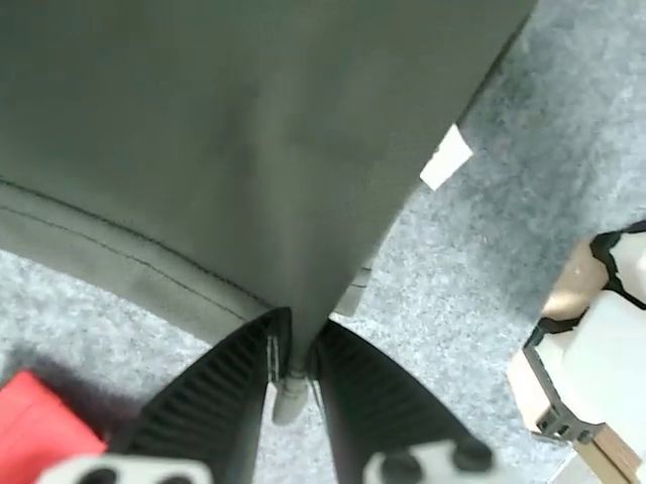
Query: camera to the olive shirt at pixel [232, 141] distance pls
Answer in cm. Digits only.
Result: 13.6
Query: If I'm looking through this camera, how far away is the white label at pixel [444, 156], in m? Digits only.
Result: 0.166
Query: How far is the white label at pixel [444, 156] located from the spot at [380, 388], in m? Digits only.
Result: 0.098
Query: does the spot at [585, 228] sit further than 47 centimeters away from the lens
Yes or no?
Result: no
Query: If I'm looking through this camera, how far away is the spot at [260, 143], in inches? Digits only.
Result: 5.4
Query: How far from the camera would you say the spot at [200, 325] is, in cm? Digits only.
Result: 15.9
